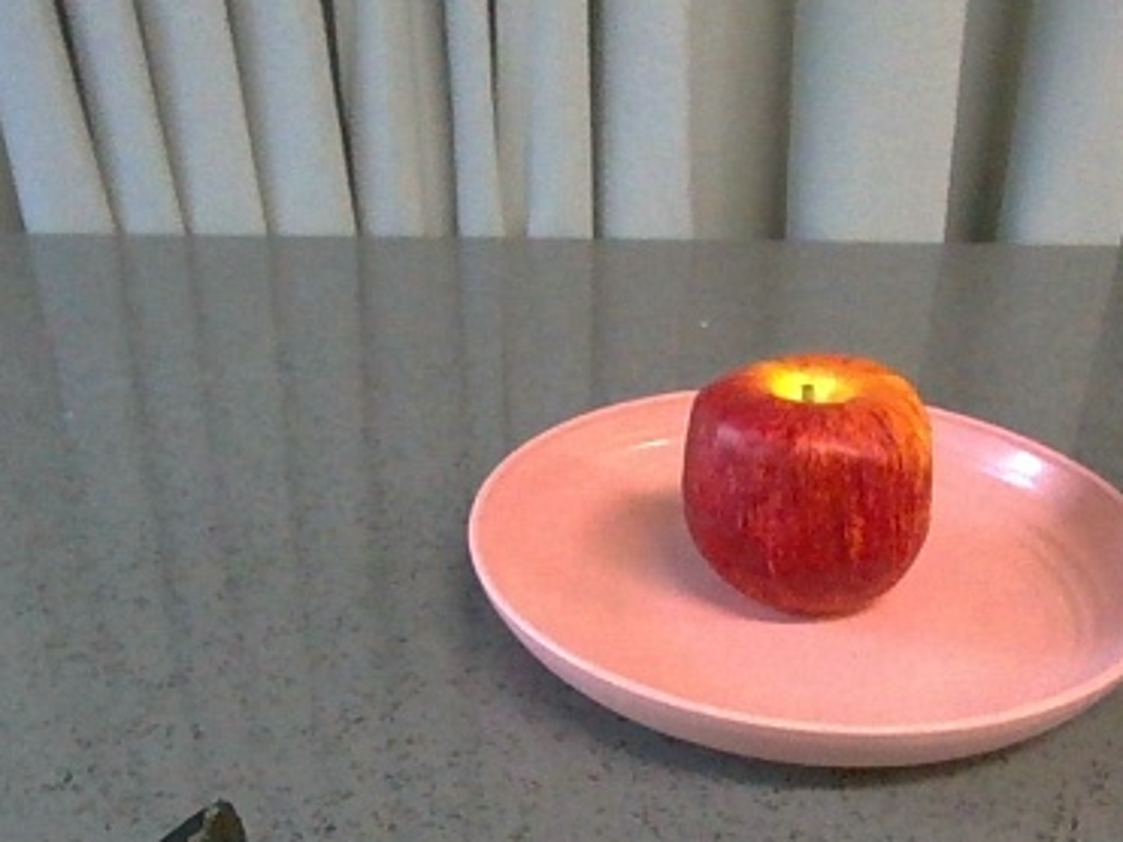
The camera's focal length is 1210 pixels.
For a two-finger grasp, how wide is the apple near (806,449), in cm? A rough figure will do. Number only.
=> 7
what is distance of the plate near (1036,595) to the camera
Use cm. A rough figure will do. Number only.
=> 35
